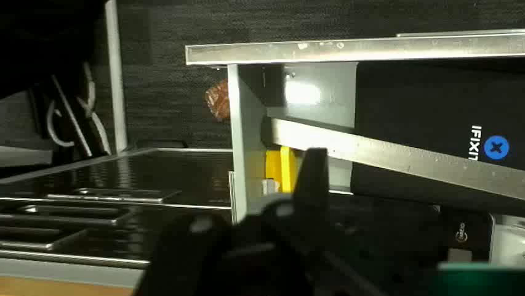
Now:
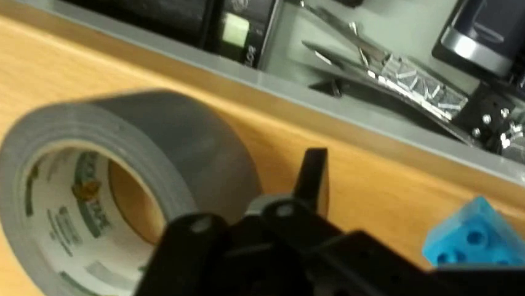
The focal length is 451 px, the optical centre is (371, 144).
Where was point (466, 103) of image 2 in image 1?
out of view
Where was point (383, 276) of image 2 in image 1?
on the gripper
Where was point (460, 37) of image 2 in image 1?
out of view
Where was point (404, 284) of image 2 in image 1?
on the gripper
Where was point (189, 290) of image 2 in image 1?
on the gripper
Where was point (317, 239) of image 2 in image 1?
on the gripper
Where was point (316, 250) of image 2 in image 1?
on the gripper
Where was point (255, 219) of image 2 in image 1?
on the gripper
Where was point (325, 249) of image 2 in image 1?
on the gripper
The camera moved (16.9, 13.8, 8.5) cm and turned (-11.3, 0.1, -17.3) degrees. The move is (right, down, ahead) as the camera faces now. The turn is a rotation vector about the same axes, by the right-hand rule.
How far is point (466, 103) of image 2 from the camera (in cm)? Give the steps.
Match in image 1: out of view, so can't triangulate
Depth by eye ≈ 34.3 cm
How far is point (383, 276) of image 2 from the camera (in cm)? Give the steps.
Match in image 1: it moves with the camera, so can't triangulate
Depth by eye ≈ 8.4 cm
